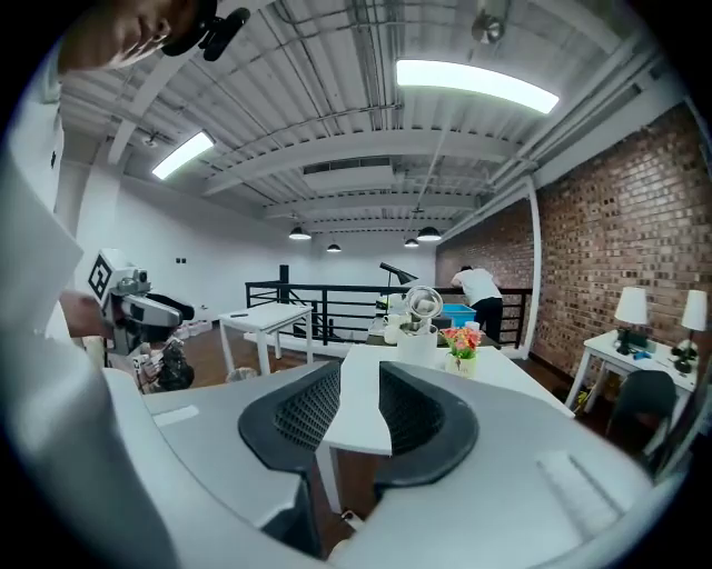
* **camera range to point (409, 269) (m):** 5.2
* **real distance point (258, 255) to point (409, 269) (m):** 4.5
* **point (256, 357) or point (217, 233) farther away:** point (217, 233)
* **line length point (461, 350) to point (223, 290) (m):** 4.3
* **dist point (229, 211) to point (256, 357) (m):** 3.3
